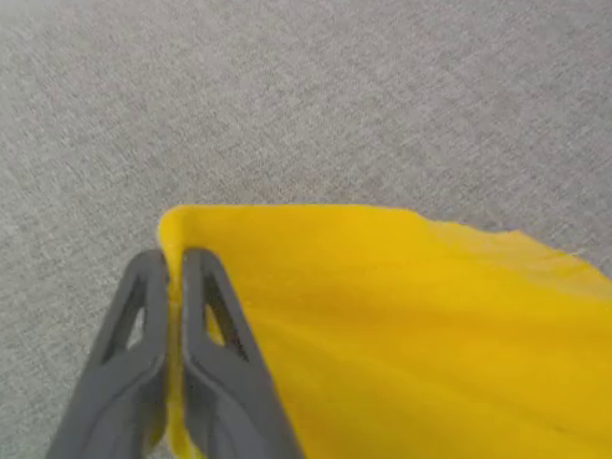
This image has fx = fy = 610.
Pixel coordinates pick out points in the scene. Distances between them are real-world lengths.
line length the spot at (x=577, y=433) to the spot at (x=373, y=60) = 0.13 m.
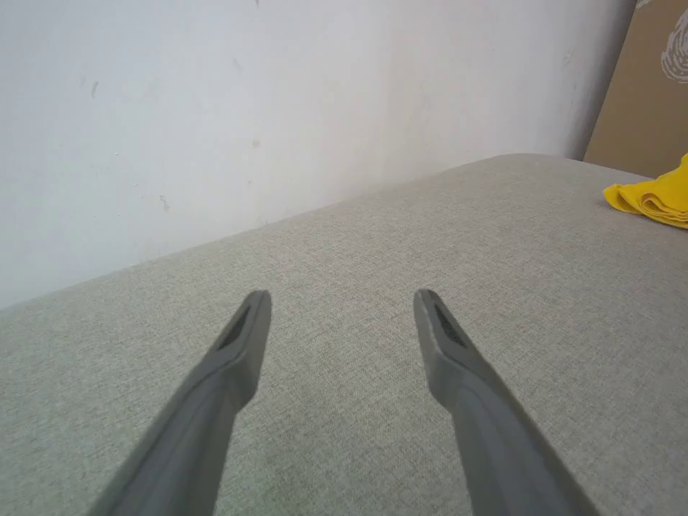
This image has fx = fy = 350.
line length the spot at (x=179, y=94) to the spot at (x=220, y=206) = 0.14 m.
